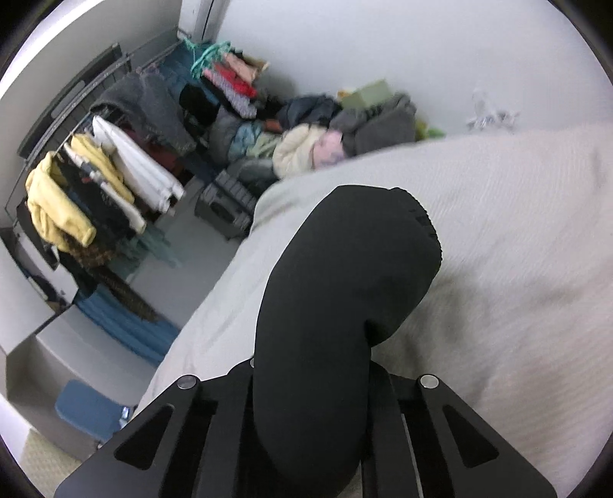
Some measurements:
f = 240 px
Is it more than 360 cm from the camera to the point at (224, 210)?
no
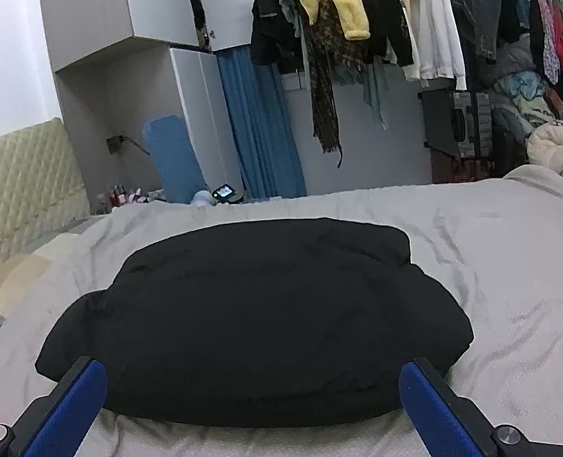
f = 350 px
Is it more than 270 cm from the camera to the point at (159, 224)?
no
